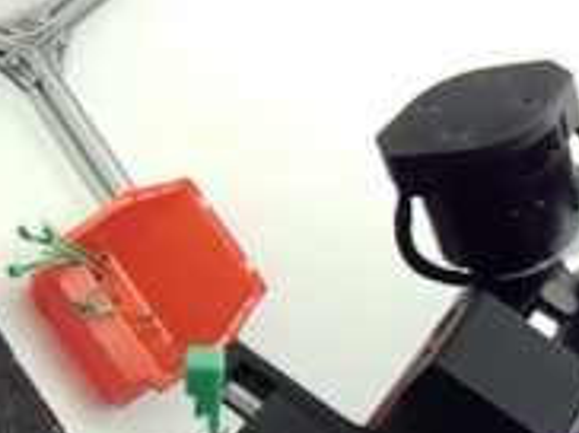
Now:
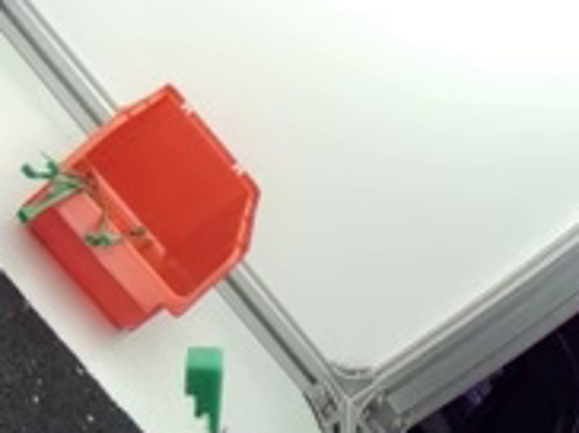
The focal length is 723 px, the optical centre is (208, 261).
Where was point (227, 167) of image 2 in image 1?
[237, 262]
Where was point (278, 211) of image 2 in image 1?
[289, 313]
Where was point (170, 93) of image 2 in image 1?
[187, 187]
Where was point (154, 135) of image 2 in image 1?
[165, 221]
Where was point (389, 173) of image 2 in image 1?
[401, 283]
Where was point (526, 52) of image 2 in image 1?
hidden
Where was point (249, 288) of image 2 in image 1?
hidden
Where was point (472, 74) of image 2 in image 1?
hidden
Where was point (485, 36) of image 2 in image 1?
hidden
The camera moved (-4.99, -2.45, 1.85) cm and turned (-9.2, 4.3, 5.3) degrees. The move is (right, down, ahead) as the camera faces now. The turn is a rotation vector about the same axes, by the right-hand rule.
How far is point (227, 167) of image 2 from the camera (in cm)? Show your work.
In image 1: (237, 262)
Lens distortion: small
Corrected for the turn = (237, 262) rotated by (9.2, -4.3, -5.3) degrees = (177, 145)
Shift in x = 177 - 227 = -50 px
Pixels from centre = 177 - 208 = -31 px
Depth = (focal length × move right - pixels from centre × move ahead) / shift = (723 × (-4.99) - (-31) × 1.85) / (-50) = (-3607.77 - (-57.35)) / (-50) = -3550.42 / (-50) = 71.0 cm
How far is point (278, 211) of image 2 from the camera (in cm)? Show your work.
In image 1: (289, 313)
Lens distortion: small
Corrected for the turn = (289, 313) rotated by (9.2, -4.3, -5.3) degrees = (234, 192)
Shift in x = 234 - 278 = -44 px
Pixels from centre = 234 - 208 = 26 px
Depth = (focal length × move right - pixels from centre × move ahead) / shift = (723 × (-4.99) - 26 × 1.85) / (-44) = (-3607.77 - 48.1) / (-44) = -3655.87 / (-44) = 83.1 cm
